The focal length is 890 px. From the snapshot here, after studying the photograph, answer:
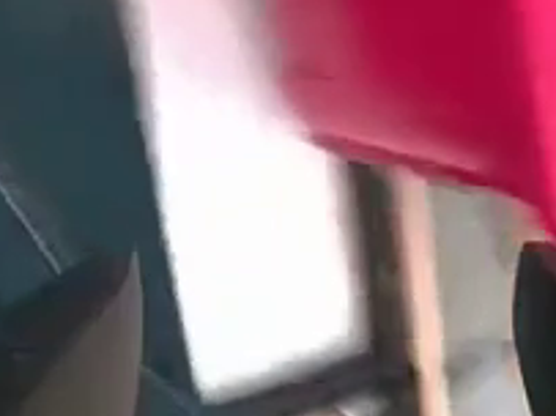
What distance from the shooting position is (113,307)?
0.09 metres

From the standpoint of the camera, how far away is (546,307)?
9.6cm

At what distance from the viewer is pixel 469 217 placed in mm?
529

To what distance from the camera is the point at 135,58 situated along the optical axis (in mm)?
415

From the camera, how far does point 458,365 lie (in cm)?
54.5

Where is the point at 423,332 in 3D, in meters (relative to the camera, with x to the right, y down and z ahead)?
(0.083, 0.071, 0.524)

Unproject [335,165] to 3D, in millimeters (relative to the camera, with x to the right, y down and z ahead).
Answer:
(31, -24, 483)

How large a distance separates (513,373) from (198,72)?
28.7 centimetres

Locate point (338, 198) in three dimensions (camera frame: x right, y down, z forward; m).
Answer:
(0.032, -0.006, 0.486)

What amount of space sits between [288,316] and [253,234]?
2.06 inches

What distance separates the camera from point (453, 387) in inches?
21.47

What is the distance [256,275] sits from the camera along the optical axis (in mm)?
470

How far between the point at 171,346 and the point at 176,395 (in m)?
0.03

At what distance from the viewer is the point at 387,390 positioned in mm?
516

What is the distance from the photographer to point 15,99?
0.39m

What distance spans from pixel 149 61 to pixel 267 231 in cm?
11.1

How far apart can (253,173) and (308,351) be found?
107 mm
